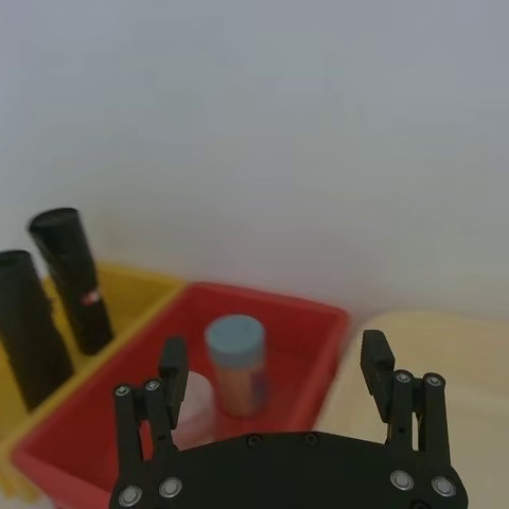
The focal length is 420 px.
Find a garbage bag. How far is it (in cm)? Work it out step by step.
Position in the image: (67, 271)
Edges: (56, 288), (95, 272)
Apparent span = √((95 − 56)² + (288 − 272)²) = 42 px
Physical span ≈ 4.1 cm
Distance = focal length × physical span / apparent span = 420 × 4.1 / 42 = 41.0 cm
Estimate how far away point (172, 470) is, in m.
0.102
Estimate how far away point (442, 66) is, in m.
0.281
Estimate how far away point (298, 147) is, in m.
0.354
